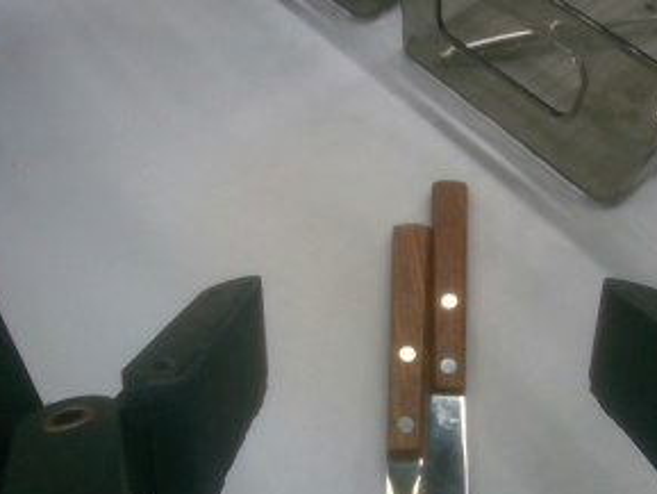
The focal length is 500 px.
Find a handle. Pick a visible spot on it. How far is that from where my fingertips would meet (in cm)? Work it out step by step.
Where the fingertips would meet: at (422, 302), depth ~ 11.2 cm
Handle: at (412, 235), depth ~ 21.3 cm
Forward = object depth - fingertip depth = 21.3 - 11.2 = 10.1 cm
Right of the fingertips ~ 0.4 cm
Down from the fingertips ~ -2.3 cm
Total distance = sqrt(forward**2 + right**2 + down**2) = sqrt(10.1**2 + 0.4**2 + (-2.3)**2) = 10.4 cm
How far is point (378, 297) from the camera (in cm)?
21.3
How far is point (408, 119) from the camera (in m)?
0.258
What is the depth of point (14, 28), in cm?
30.9
